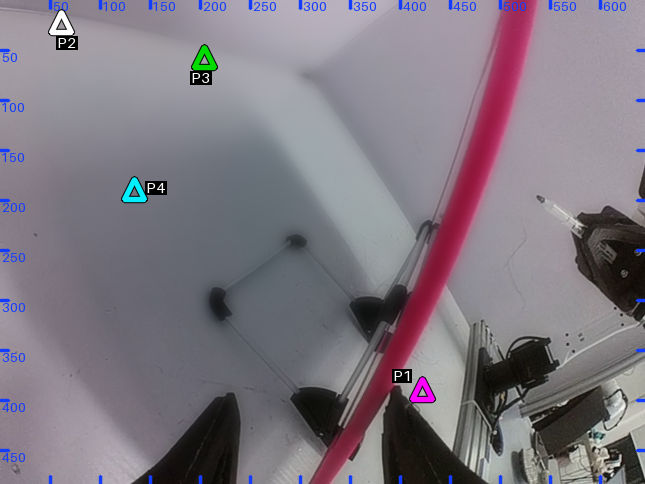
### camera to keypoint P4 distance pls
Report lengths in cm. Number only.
24.1

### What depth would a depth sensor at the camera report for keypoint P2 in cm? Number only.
24.8

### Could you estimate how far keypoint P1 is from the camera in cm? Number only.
42.4

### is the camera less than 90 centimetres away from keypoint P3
yes

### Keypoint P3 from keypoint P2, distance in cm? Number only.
21.9

